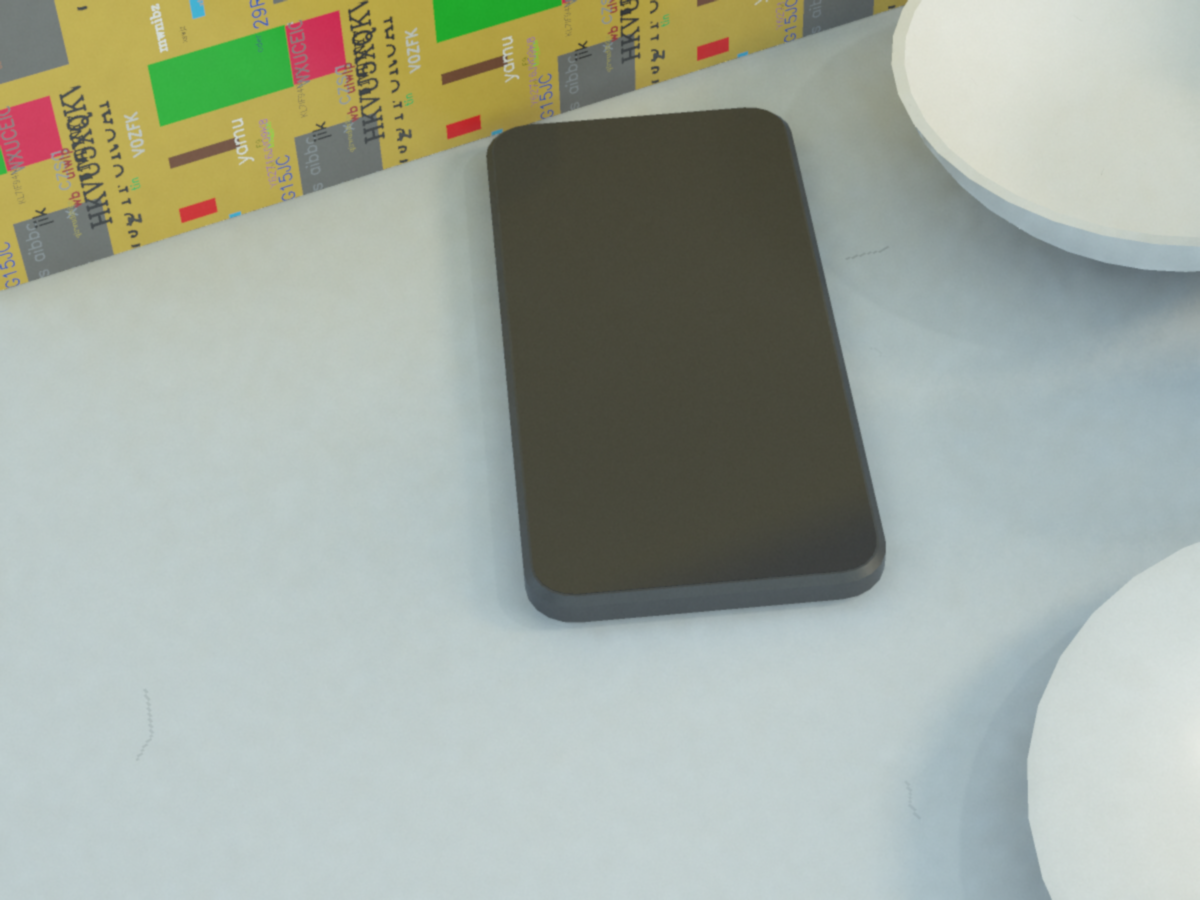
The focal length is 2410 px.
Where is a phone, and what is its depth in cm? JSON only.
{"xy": [674, 371], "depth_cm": 52.7}
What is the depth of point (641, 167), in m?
0.575
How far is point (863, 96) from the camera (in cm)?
60.5
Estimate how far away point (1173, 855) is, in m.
0.438
